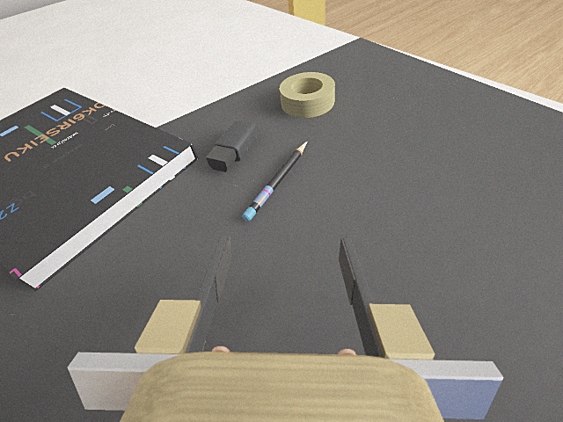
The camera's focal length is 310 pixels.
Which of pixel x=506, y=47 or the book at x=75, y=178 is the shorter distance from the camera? book at x=75, y=178
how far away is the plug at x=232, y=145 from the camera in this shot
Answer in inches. 10.4
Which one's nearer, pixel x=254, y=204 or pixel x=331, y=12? pixel x=254, y=204
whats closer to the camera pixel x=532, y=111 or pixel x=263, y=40 pixel x=532, y=111
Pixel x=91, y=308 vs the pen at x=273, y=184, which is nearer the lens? pixel x=91, y=308
